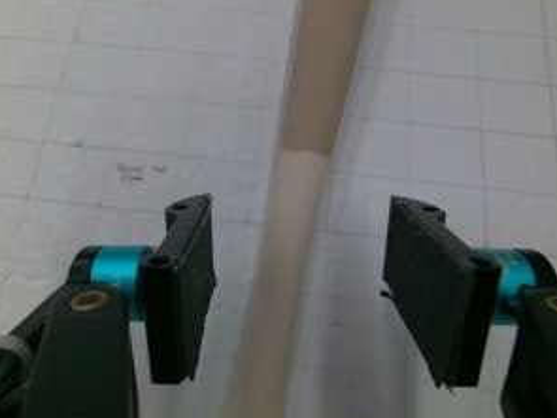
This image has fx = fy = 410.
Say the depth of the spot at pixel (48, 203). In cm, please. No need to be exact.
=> Roughly 13cm from the viewpoint.
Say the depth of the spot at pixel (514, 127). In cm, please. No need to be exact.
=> Roughly 14cm from the viewpoint.
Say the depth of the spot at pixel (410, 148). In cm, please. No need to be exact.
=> Roughly 13cm from the viewpoint.
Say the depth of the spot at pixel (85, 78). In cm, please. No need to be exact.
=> Roughly 14cm from the viewpoint.
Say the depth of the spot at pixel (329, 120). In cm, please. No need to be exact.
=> Roughly 14cm from the viewpoint.
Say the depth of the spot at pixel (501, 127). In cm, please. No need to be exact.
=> Roughly 14cm from the viewpoint.
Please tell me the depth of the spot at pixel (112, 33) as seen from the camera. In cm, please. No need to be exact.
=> The spot at pixel (112, 33) sits about 14cm away.
